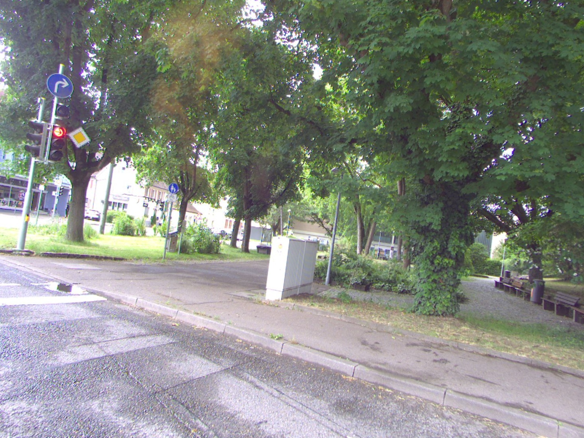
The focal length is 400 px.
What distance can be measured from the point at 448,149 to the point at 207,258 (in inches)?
576

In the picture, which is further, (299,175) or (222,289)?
(299,175)

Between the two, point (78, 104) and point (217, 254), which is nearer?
point (78, 104)

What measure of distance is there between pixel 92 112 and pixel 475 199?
618 inches

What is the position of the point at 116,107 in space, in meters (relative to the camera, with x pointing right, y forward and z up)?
(-5.16, 12.03, 3.17)

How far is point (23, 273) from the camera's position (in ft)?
27.2

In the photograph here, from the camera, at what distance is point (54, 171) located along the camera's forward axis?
1526 centimetres

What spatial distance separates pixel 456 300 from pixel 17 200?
4246cm

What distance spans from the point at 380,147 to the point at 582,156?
12.2 ft

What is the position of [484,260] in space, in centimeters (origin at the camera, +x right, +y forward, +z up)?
(2112, 4249, -436)

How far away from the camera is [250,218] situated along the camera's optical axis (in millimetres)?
27150

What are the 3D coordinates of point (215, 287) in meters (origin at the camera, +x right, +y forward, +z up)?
(-1.88, 9.80, -1.63)

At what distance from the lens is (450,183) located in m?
7.97

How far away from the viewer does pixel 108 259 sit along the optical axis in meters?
13.1

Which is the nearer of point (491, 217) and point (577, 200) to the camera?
point (577, 200)

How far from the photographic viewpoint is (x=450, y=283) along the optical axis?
8322 millimetres

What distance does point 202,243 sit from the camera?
21370mm

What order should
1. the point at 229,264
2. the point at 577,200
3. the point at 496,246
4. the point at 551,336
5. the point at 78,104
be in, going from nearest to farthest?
the point at 577,200 → the point at 551,336 → the point at 78,104 → the point at 229,264 → the point at 496,246

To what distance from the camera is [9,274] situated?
26.2ft

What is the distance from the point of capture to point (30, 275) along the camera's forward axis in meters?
8.26

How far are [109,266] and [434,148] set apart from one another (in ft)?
30.4

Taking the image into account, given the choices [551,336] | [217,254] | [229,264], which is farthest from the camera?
[217,254]

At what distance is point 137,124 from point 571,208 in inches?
523
